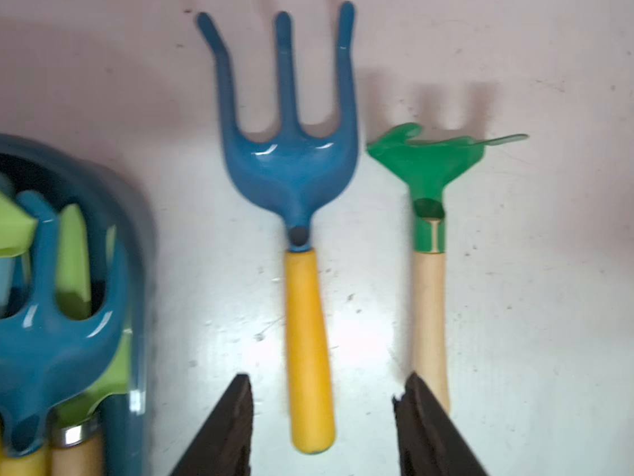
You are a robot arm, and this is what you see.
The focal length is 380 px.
[request] Which side of the fingers is the wooden handle at x=306, y=331 on, and how far over? Use a full sentence.
[reply] The sideways correction needed to align the end effector with the wooden handle at x=306, y=331 is 0.9 centimeters left.
[request] Would moving the gripper 5 centimeters in its pointing direction leave it still before the wooden handle at x=306, y=331?
[reply] Yes
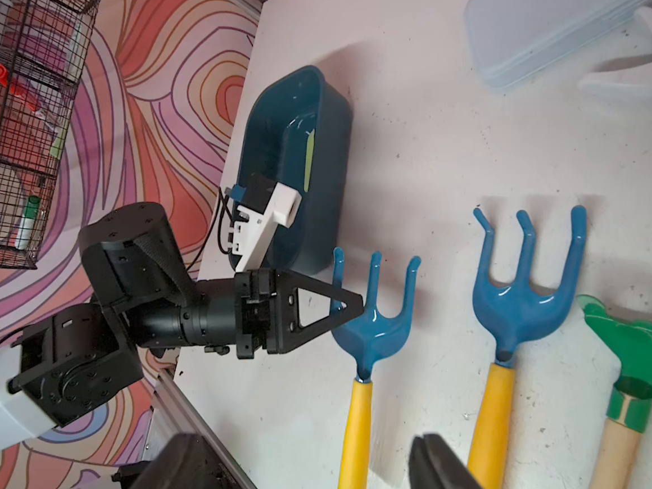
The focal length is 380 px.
[request] Which side of the fingers is the yellow handle at x=358, y=425 on, and how far over? Use a full sentence.
[reply] The sideways correction needed to align the end effector with the yellow handle at x=358, y=425 is 3.8 centimeters right.
[request] Would moving the gripper 7.6 centimeters in its pointing direction leave it still before the yellow handle at x=358, y=425?
[reply] Yes
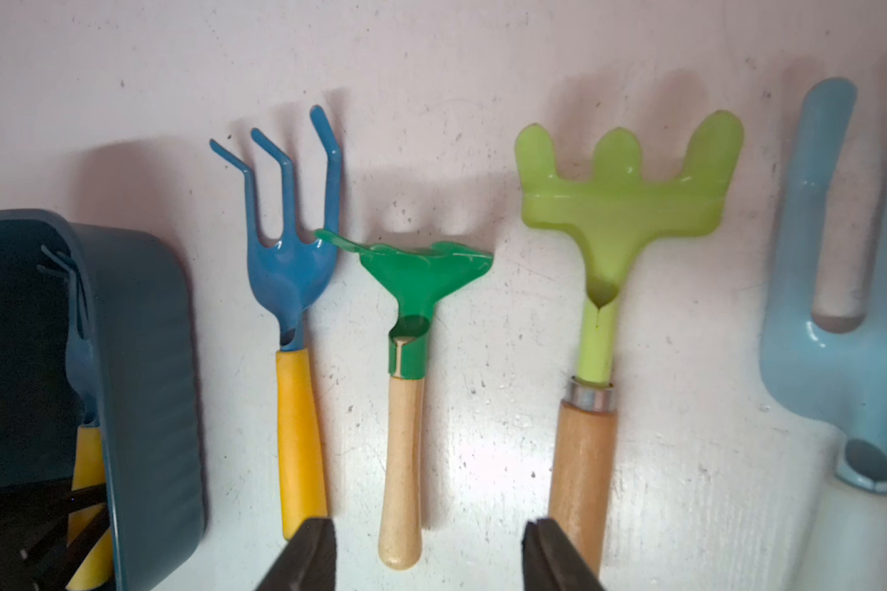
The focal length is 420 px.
[request] Which side of the fingers is the yellow handle at x=300, y=452 on, and how far over? Use a full sentence.
[reply] The sideways correction needed to align the end effector with the yellow handle at x=300, y=452 is 7.7 centimeters left.
[request] Would moving the gripper 8 centimeters in its pointing direction leave it still before the yellow handle at x=300, y=452?
[reply] Yes
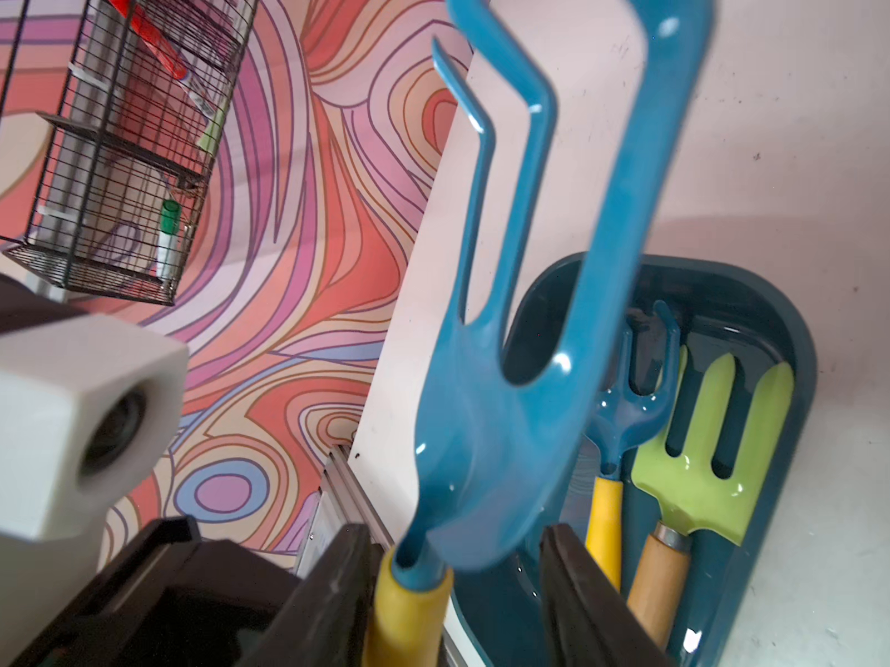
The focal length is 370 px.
[request] Which side of the fingers is the yellow handle at x=404, y=633 on, and how far over? Use a full sentence.
[reply] The sideways correction needed to align the end effector with the yellow handle at x=404, y=633 is 1.2 centimeters left.
